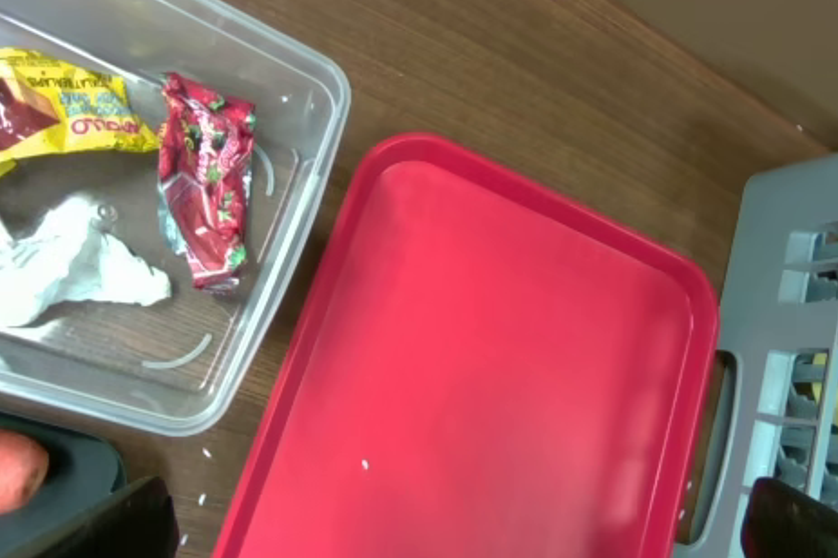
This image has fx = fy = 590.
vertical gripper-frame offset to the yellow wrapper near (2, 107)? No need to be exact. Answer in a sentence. In the tool frame, the up-or-down offset from the tool line to the yellow wrapper near (2, 107) is 3 cm up.
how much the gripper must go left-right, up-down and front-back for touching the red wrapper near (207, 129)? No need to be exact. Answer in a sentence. Relative to the gripper's fingertips, the red wrapper near (207, 129) is positioned 15 cm to the left, 1 cm up and 27 cm forward.
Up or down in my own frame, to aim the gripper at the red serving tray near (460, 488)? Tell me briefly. It's down in the gripper's frame.
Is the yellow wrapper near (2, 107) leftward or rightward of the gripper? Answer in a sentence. Aligning the TCP with the yellow wrapper near (2, 107) requires a shift to the left.
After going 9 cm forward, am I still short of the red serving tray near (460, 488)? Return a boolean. True
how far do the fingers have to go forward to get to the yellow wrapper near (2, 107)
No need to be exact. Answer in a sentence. Only counting the approach direction, the yellow wrapper near (2, 107) is forward of the fingertip plane by 21 cm.
